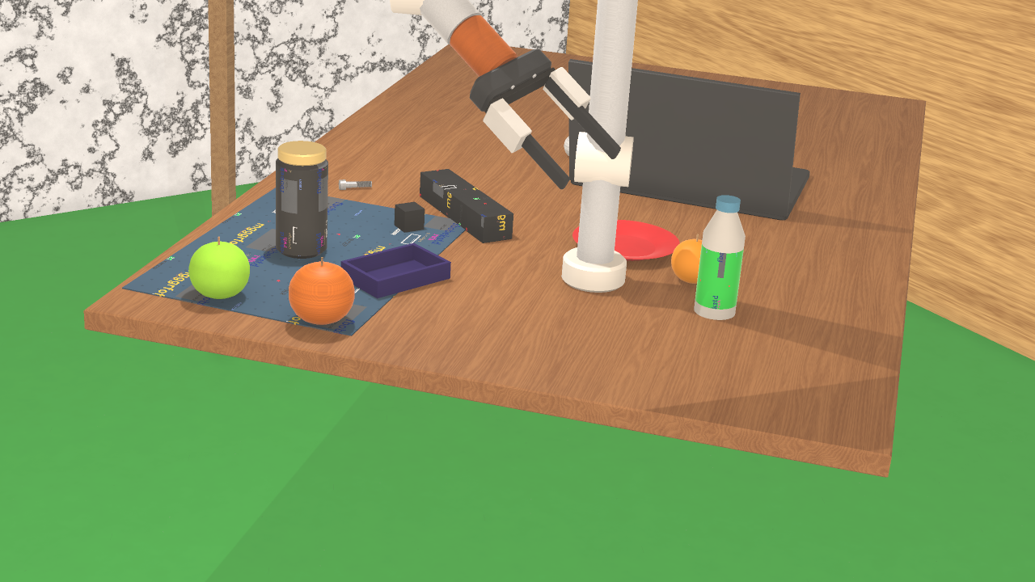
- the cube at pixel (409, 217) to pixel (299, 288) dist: 0.36 metres.
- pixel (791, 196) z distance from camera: 2.38 metres.
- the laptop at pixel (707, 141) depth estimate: 2.28 metres.
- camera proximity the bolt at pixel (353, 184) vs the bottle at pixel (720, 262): The bottle.
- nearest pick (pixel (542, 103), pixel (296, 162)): Pixel (296, 162).
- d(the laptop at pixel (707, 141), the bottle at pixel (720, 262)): 0.40 metres.
